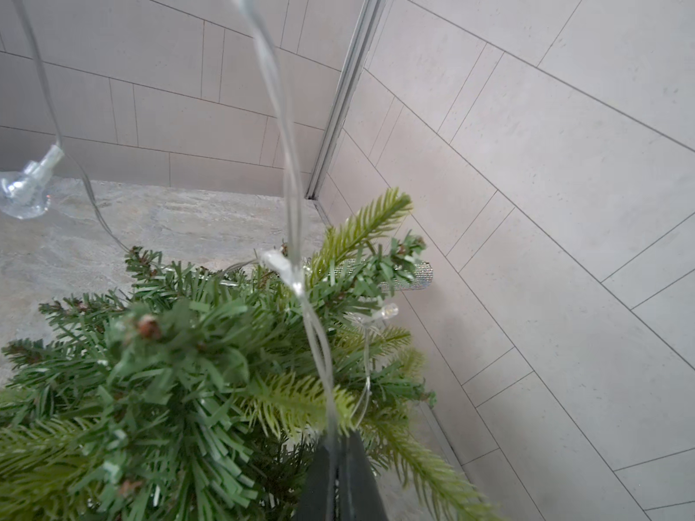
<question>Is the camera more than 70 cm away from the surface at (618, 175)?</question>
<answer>no</answer>
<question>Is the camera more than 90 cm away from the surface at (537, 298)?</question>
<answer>no</answer>
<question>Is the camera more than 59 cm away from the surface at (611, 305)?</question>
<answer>no</answer>
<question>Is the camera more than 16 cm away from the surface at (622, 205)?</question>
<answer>yes</answer>
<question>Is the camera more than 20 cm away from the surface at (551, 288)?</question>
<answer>yes</answer>
